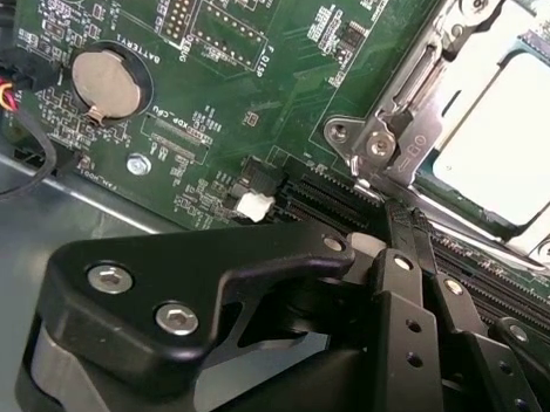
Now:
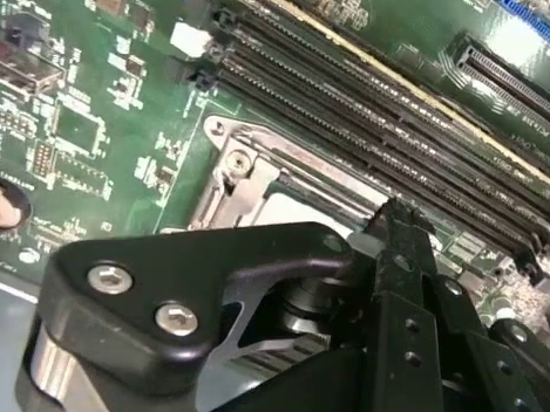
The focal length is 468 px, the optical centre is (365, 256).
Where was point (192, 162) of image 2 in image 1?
[395, 14]
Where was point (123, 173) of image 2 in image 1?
[291, 33]
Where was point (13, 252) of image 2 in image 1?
[118, 159]
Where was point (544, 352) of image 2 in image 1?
on the gripper
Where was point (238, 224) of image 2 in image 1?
[448, 108]
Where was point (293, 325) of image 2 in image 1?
moved
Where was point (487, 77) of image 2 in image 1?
out of view
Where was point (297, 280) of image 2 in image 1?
on the gripper
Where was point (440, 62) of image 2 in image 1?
out of view
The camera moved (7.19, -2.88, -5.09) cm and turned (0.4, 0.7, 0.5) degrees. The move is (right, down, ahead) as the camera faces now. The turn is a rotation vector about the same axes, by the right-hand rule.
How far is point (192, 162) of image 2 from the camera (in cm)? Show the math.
Match in image 1: (395, 14)
Lens distortion: small
With the camera's turn undone = (395, 14) rotated by (-0.4, -0.7, -0.5) degrees = (387, 18)
Disparity in x = 387 - 192 = 195 px
Pixels from centre = 387 - 365 = 22 px
Depth = (focal length × move right - pixels from centre × move ahead) / disparity = (468 × 7.19 - 22 × (-5.09)) / 195 = (3364.92 - (-111.98)) / 195 = 3476.9 / 195 = 17.8 cm
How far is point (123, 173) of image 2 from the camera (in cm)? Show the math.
Match in image 1: (291, 33)
Lens distortion: small
With the camera's turn undone = (291, 33) rotated by (-0.4, -0.7, -0.5) degrees = (283, 37)
Disparity in x = 283 - 123 = 160 px
Pixels from centre = 283 - 365 = -82 px
Depth = (focal length × move right - pixels from centre × move ahead) / disparity = (468 × 7.19 - (-82) × (-5.09)) / 160 = (3364.92 - 417.38) / 160 = 2947.54 / 160 = 18.4 cm
